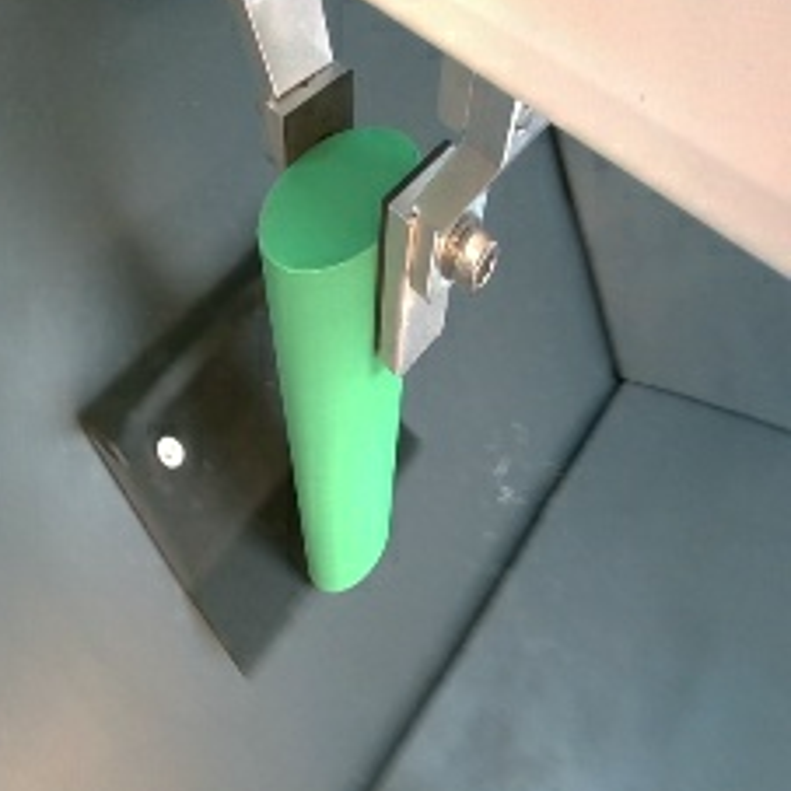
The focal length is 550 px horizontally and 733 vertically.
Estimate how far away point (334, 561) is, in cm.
21.1
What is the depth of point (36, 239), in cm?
21.5
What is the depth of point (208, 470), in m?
0.25
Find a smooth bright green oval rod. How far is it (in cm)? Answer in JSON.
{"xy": [320, 225], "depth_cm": 12.3}
